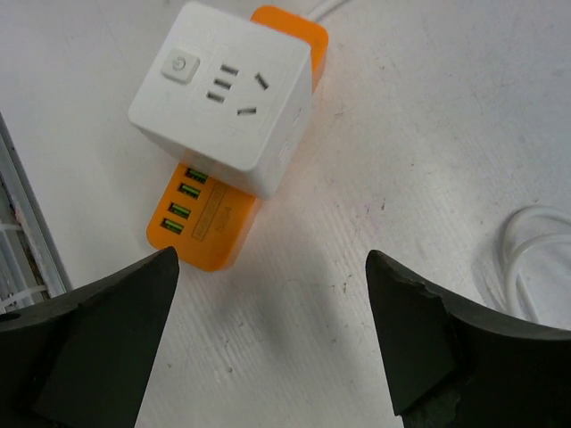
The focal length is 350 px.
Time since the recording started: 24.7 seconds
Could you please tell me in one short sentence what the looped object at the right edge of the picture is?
It is a white cable.

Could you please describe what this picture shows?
A white and orange power socket block with USB ports sits on a pale surface, with white cable nearby and two dark gripper fingers at the bottom of the view.

Is the spot at pixel 32,94 more than 40 cm from where the picture was taken?
No

From where the camera is, is the white cube at 223,94 the more distant one compared to the spot at pixel 285,302?
No

distance camera the spot at pixel 30,252
Answer in centimeters.
I'd say 23.0 cm.

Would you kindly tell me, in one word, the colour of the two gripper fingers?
Black

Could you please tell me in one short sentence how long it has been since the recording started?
It has been 24.7 seconds since the recording started.

